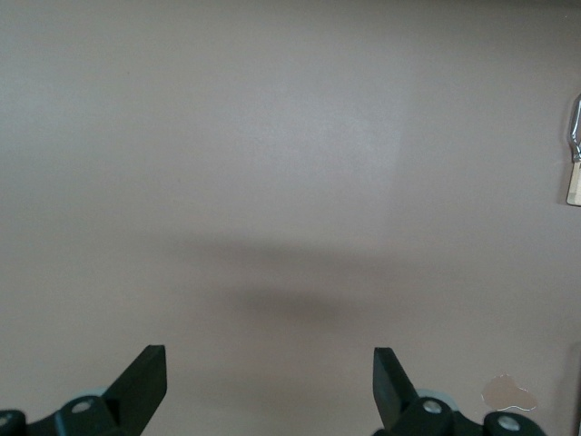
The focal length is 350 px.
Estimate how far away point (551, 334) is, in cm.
52.7
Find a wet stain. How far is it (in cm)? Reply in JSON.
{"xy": [503, 394], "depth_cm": 53.9}
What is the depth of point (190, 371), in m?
0.552
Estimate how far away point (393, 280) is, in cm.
52.5
